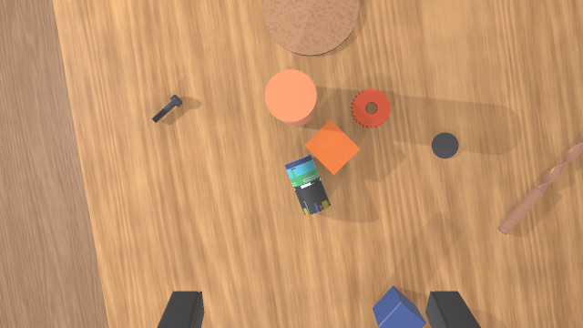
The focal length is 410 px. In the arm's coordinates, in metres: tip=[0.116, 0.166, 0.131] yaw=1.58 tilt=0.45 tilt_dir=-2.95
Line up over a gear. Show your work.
Gear: pixel (380, 107)
Spot straight below the gripper: (317, 205)
Offset right in the image ≈ 0.056 m
Offset up in the image ≈ 0.087 m
Image right, in the arm's axes = (cos(yaw), sin(yaw)) = (cos(1.58), sin(1.58)) = (-0.009, 1.000)
Image up, in the arm's axes = (-sin(yaw), cos(yaw)) = (-1.000, -0.009)
Move = offset right × image right + offset up × image up = 0.056 × (-0.009, 1.000) + 0.087 × (-1.000, -0.009) = (-0.088, 0.055) m
Goal = tip + move = (0.116, 0.166) + (-0.088, 0.055) = (0.028, 0.221) m
Length of the move = √((-0.088)² + 0.055²) = 0.104 m
Lined up already (within 0.02 m)? 0.104 ≥ 0.02, so no
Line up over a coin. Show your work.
Coin: pixel (444, 145)
Spot straight below the gripper: (317, 205)
Offset right in the image ≈ 0.117 m
Offset up in the image ≈ 0.054 m
Image right, in the arm's axes = (cos(yaw), sin(yaw)) = (cos(1.58), sin(1.58)) = (-0.009, 1.000)
Image up, in the arm's axes = (-sin(yaw), cos(yaw)) = (-1.000, -0.009)
Move = offset right × image right + offset up × image up = 0.117 × (-0.009, 1.000) + 0.054 × (-1.000, -0.009) = (-0.055, 0.117) m
Goal = tip + move = (0.116, 0.166) + (-0.055, 0.117) = (0.061, 0.283) m
Length of the move = √((-0.055)² + 0.117²) = 0.129 m
Lined up already (within 0.02 m)? 0.129 ≥ 0.02, so no
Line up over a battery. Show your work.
Battery: pixel (308, 185)
Spot straight below the gripper: (317, 205)
Offset right in the image ≈ -0.009 m
Offset up in the image ≈ 0.018 m
Image right, in the arm's axes = (cos(yaw), sin(yaw)) = (cos(1.58), sin(1.58)) = (-0.009, 1.000)
Image up, in the arm's axes = (-sin(yaw), cos(yaw)) = (-1.000, -0.009)
Move = offset right × image right + offset up × image up = -0.009 × (-0.009, 1.000) + 0.018 × (-1.000, -0.009) = (-0.018, -0.009) m
Goal = tip + move = (0.116, 0.166) + (-0.018, -0.009) = (0.098, 0.157) m
Length of the move = √((-0.018)² + (-0.009)²) = 0.02012 m
Lined up already (within 0.02 m)? 0.02012 ≥ 0.02, so no
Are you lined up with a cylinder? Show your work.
Cylinder: pixel (291, 97)
Spot straight below the gripper: (317, 205)
Offset right in the image ≈ -0.020 m
Offset up in the image ≈ 0.089 m
Image right, in the arm's axes = (cos(yaw), sin(yaw)) = (cos(1.58), sin(1.58)) = (-0.009, 1.000)
Image up, in the arm's axes = (-sin(yaw), cos(yaw)) = (-1.000, -0.009)
Move = offset right × image right + offset up × image up = -0.020 × (-0.009, 1.000) + 0.089 × (-1.000, -0.009) = (-0.089, -0.021) m
Goal = tip + move = (0.116, 0.166) + (-0.089, -0.021) = (0.027, 0.145) m
Length of the move = √((-0.089)² + (-0.021)²) = 0.091 m
Lined up (within 0.02 m)? 0.091 ≥ 0.02, so no
